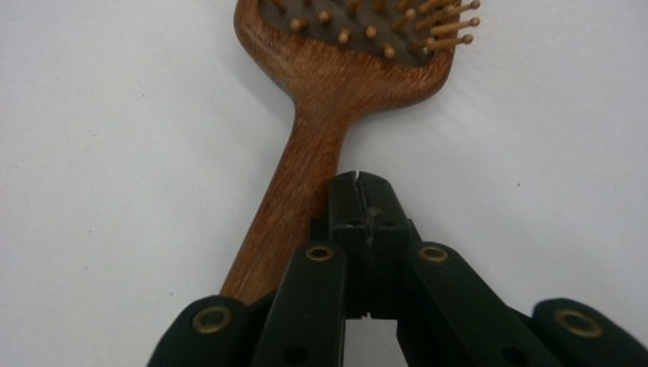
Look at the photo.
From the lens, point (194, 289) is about 9.9 cm away.
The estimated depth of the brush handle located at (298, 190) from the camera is 8.8 cm.
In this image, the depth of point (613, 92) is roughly 14.6 cm.
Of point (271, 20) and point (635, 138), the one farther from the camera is point (635, 138).
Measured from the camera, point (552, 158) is 13.1 cm away.
